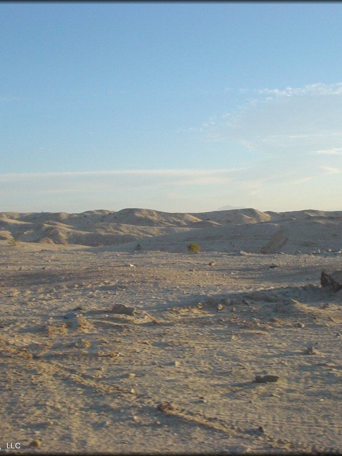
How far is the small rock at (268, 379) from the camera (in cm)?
607.8
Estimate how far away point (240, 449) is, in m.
4.426
